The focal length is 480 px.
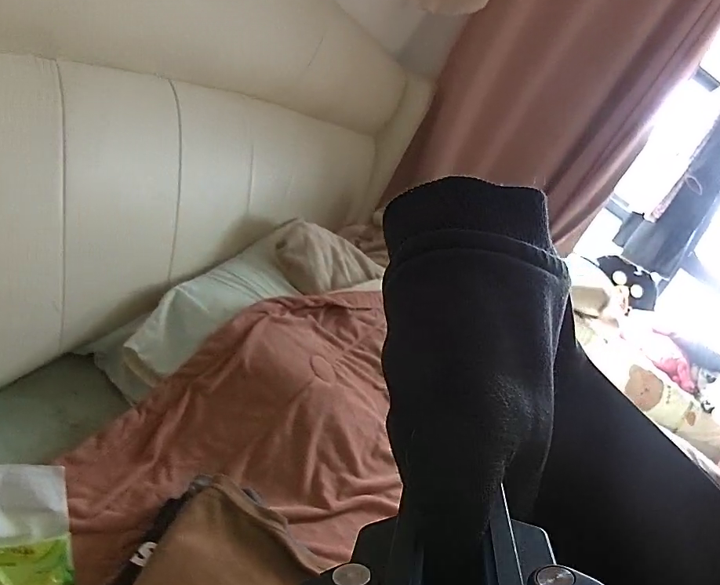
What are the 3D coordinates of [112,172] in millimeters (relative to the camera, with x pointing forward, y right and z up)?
(489, -285, 142)

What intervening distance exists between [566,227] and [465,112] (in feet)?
1.673

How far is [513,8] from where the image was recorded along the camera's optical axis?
53.72 inches

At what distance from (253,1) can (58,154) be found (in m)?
0.370

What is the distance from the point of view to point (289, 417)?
2.004 ft

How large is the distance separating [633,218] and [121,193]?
1.944 meters

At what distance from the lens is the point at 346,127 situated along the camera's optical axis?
1230 millimetres

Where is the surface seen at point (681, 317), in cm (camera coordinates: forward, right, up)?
(192.1, 150.4, -8.0)

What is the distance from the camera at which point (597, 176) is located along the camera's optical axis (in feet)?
4.687

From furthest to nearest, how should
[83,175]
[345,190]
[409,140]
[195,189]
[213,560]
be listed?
[409,140] > [345,190] > [195,189] > [83,175] > [213,560]

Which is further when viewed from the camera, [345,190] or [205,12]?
[345,190]

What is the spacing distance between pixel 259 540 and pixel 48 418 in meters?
0.311

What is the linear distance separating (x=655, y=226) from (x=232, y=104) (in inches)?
67.50

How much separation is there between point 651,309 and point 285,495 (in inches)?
84.20

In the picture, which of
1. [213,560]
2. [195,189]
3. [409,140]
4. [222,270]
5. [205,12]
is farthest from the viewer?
[409,140]

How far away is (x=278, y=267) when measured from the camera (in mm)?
837

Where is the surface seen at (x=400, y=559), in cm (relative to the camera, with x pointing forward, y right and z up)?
(7.9, 0.6, -4.9)

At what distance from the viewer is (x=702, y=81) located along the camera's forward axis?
1.581 metres

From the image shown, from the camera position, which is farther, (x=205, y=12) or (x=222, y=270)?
(x=222, y=270)

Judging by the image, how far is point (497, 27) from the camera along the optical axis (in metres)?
1.404

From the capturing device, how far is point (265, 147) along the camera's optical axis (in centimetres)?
82.9

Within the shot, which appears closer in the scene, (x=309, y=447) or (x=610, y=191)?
(x=309, y=447)

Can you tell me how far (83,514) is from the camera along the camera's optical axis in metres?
0.400
